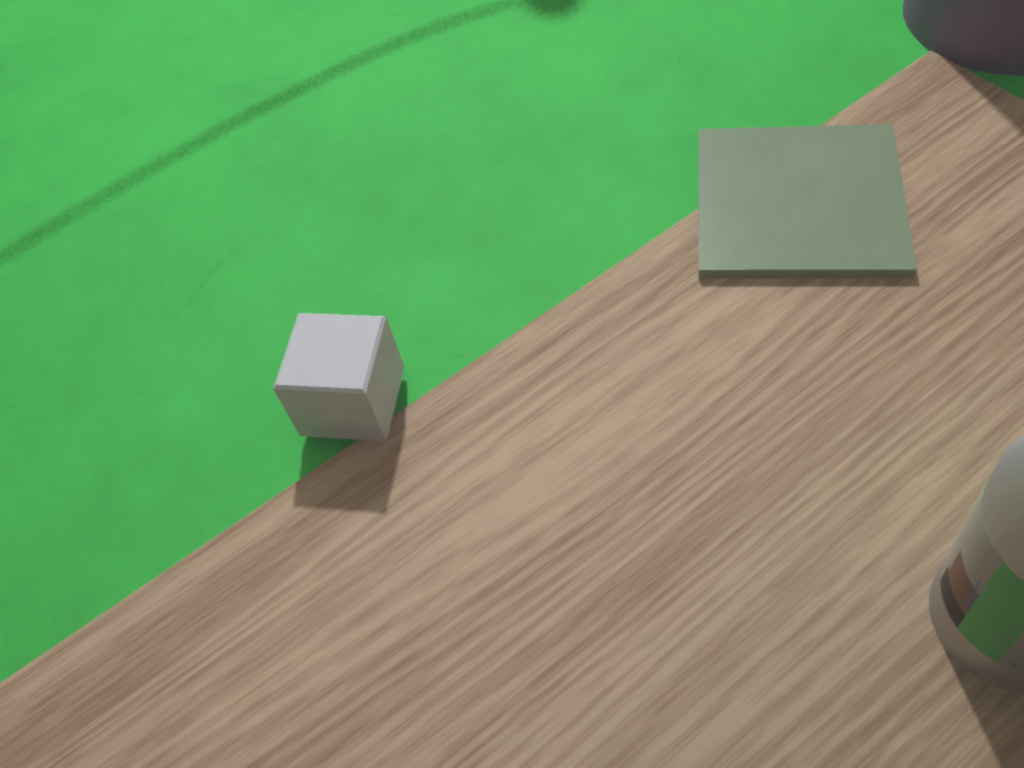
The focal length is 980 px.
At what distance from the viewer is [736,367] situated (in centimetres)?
34.0

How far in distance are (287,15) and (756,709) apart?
399mm

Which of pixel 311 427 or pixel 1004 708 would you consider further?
pixel 311 427

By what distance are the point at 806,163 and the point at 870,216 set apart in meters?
0.04

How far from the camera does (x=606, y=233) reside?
15.21 inches

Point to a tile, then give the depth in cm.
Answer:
[802,203], 37.2 cm

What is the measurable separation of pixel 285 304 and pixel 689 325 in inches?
6.16

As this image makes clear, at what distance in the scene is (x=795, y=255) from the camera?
35.8cm

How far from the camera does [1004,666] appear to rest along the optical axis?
259 millimetres

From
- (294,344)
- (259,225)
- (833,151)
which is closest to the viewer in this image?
(294,344)

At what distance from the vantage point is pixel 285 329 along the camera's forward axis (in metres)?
0.38

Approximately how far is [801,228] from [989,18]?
12.5 cm

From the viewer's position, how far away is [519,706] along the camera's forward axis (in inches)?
11.13

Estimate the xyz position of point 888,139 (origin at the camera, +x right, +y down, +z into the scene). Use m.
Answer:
(0.148, -0.096, 0.386)

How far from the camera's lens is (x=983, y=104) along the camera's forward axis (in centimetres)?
39.7

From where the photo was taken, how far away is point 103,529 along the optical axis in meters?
0.34

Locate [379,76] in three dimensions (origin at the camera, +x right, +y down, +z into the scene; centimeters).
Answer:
(-6.2, -14.4, 46.0)

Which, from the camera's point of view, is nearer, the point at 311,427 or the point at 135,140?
the point at 311,427
